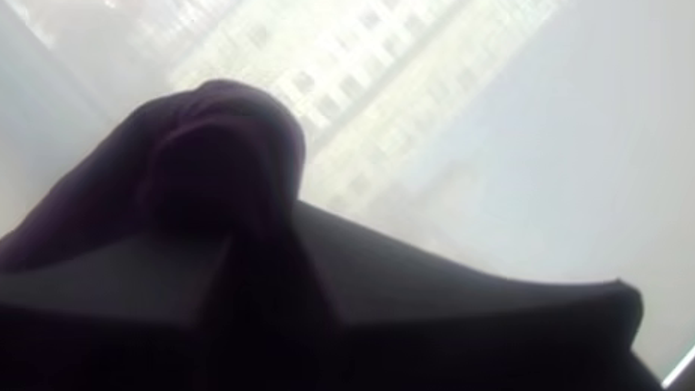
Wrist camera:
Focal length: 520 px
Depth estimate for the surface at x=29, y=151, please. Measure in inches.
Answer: The surface at x=29, y=151 sits about 17.7 in away.
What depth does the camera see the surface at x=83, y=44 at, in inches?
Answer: Depth: 17.0 in.
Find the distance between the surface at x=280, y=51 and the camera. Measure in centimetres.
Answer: Looks like 47.4 cm.
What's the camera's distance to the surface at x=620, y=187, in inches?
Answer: I'd say 23.4 in.
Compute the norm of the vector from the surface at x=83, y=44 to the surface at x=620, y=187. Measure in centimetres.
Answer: Roughly 63.8 cm in a straight line.
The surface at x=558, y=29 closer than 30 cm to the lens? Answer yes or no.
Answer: no
